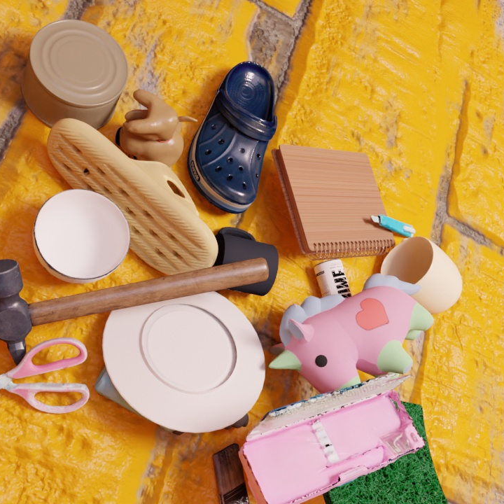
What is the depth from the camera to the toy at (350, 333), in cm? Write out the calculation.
Edge pixels: (268, 367), (429, 312)
True span across the view ~ 22.4 cm
Span in pixels = sqrt((429 - 268)**2 + (367 - 312)**2) = 170 px
Focal length ~ 640 px
Distance = focal length * true span / span in pixels = 640 * 22.4 / 170 = 84.3 cm
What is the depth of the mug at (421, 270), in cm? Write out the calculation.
Edge pixels: (392, 248), (457, 300)
True span across the view ~ 12.7 cm
Span in pixels = sqrt((457 - 392)**2 + (300 - 248)**2) = 83 px
Distance = focal length * true span / span in pixels = 640 * 12.7 / 83 = 97.9 cm
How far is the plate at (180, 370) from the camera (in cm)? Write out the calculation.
Edge pixels: (97, 378), (265, 378)
True span across the view ~ 20.5 cm
Span in pixels = 265 - 97 = 168 px
Distance = focal length * true span / span in pixels = 640 * 20.5 / 168 = 78.1 cm
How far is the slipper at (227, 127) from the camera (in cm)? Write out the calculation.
Edge pixels: (256, 63), (214, 206)
True span across the view ~ 21.2 cm
Span in pixels = sqrt((256 - 214)**2 + (206 - 63)**2) = 149 px
Distance = focal length * true span / span in pixels = 640 * 21.2 / 149 = 91.1 cm
